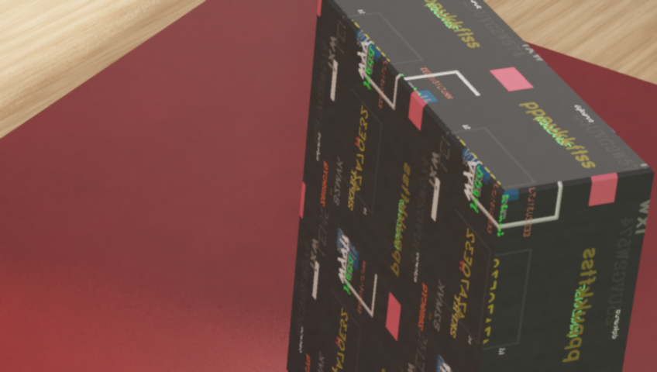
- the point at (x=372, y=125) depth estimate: 24 in
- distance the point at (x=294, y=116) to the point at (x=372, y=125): 12 in
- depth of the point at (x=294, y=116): 36 in
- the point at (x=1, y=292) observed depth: 32 in
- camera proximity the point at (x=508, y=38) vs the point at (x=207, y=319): the point at (x=508, y=38)
